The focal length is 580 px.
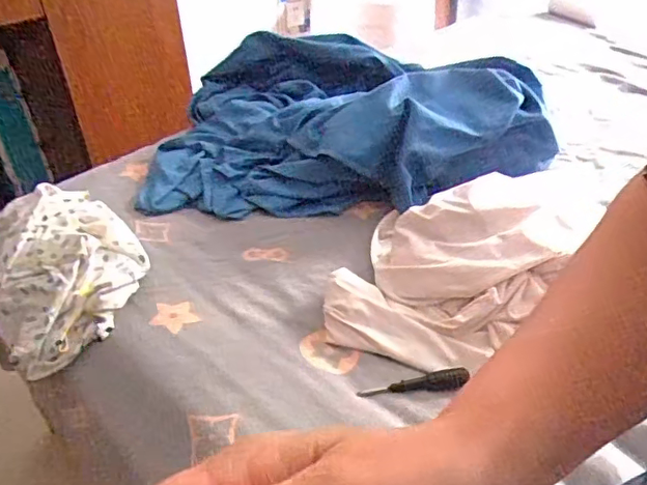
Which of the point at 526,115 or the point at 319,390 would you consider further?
the point at 526,115

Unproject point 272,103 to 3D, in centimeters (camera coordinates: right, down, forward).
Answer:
(-7.9, -21.5, 89.0)

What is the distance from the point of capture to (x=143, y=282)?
643 millimetres

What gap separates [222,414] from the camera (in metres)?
0.512

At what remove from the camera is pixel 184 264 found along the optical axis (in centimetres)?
68.1

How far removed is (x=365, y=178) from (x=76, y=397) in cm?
42.0

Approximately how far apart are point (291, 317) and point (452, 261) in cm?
18.0

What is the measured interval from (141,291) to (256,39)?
0.571 meters

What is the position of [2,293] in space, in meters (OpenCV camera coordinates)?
(-0.339, 0.054, 0.611)

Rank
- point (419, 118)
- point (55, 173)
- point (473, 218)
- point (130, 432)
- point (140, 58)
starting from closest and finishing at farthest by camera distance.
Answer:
point (130, 432), point (473, 218), point (419, 118), point (140, 58), point (55, 173)

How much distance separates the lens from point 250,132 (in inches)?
33.24

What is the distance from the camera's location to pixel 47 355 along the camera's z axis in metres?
0.577

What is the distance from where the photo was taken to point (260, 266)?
2.203 feet

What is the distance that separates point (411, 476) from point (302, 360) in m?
0.410

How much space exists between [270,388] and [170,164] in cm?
43.2

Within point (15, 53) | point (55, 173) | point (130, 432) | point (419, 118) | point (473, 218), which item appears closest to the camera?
point (130, 432)

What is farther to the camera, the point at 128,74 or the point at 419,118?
the point at 128,74

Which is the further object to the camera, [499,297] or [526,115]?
[526,115]

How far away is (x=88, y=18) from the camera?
4.186ft

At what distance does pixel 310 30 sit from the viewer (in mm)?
2495

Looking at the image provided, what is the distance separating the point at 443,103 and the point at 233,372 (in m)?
0.429

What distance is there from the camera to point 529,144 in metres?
0.765

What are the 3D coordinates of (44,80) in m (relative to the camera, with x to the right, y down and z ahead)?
(-0.675, -0.392, 1.397)
